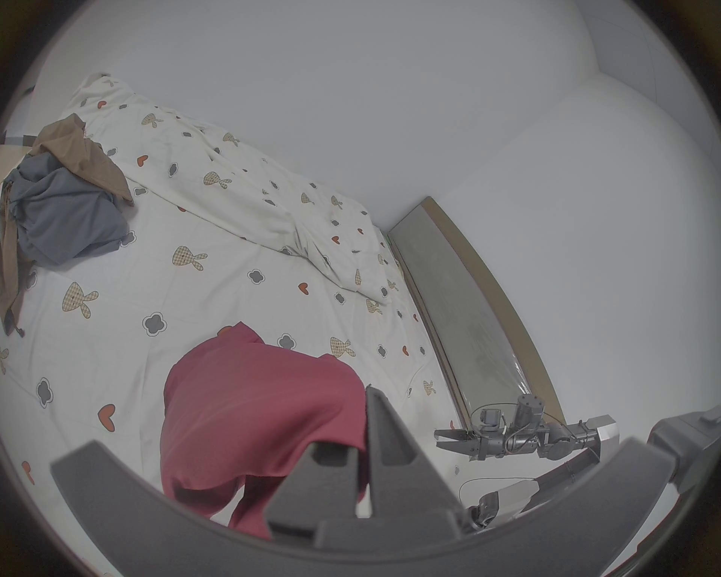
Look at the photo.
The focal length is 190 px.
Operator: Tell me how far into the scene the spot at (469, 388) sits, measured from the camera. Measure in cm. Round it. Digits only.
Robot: 78
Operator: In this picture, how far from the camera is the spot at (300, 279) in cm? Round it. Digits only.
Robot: 59
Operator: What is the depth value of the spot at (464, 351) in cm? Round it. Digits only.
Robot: 85
